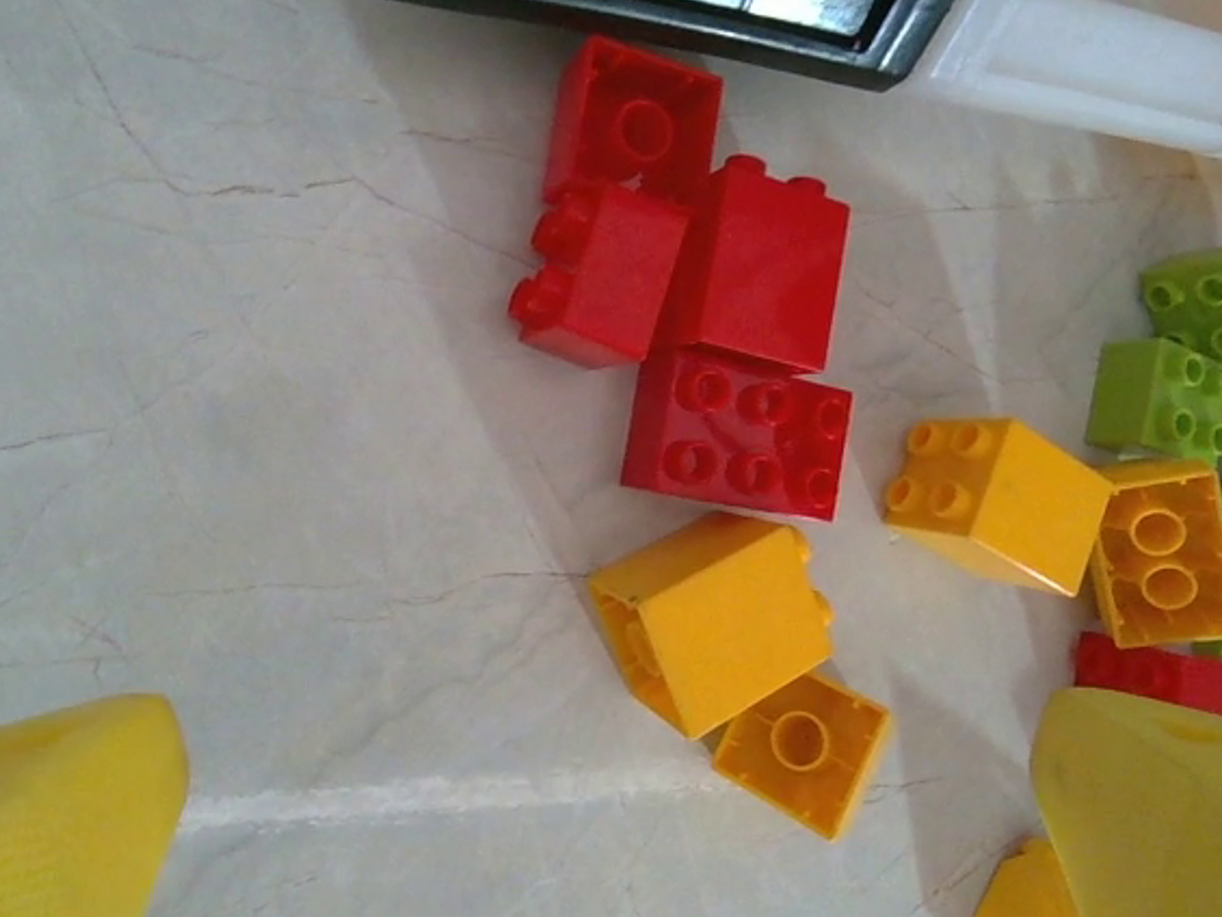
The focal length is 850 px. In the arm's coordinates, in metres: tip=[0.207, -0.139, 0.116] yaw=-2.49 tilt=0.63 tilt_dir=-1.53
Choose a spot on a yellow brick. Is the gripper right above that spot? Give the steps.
Yellow brick: pixel (989, 494)
Going straight down, the gripper lands at: (427, 599)
Gap right in the picture ≈ 0.126 m
Gap up in the picture ≈ 0.021 m
Picture right, in the arm's axes = (cos(yaw), sin(yaw)) = (cos(-2.49), sin(-2.49)) = (-0.795, -0.606)
Picture up, in the arm's axes = (-sin(yaw), cos(yaw)) = (0.606, -0.795)
Move = gap right × picture right + gap up × picture up = 0.126 × (-0.795, -0.606) + 0.021 × (0.606, -0.795) = (-0.087, -0.093) m
New position = tip + move = (0.207, -0.139) + (-0.087, -0.093) = (0.120, -0.232) m
Length of the move = √((-0.087)² + (-0.093)²) = 0.127 m
Lined up (within 0.02 m)? 0.127 ≥ 0.02, so no
